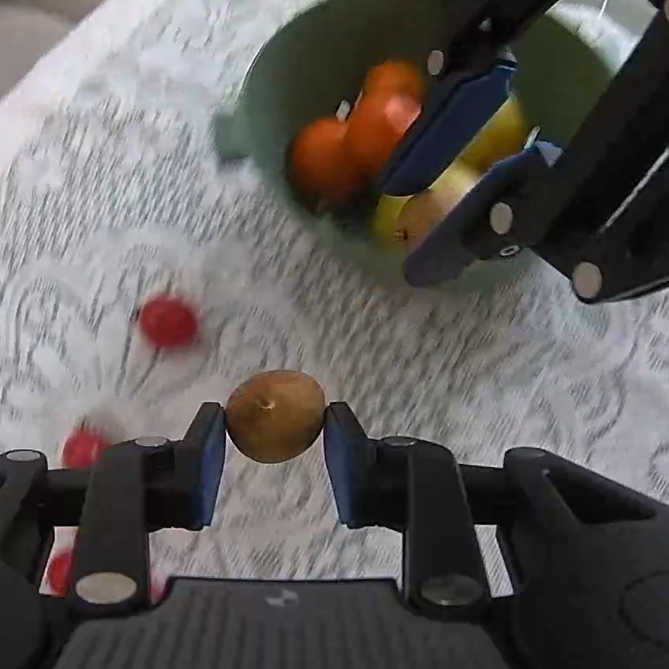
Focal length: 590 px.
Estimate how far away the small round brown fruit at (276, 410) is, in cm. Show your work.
Physical size ~ 2.5 cm
Opposite edges: (272, 370), (282, 462)
Size in pixels = sqrt((282 - 272)**2 + (462 - 370)**2) = 93 px
Distance = focal length * physical size / size in pixels = 590 * 2.5 / 93 = 15.9 cm
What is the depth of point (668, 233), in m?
0.084
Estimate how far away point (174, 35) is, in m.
0.443
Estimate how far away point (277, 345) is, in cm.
30.6
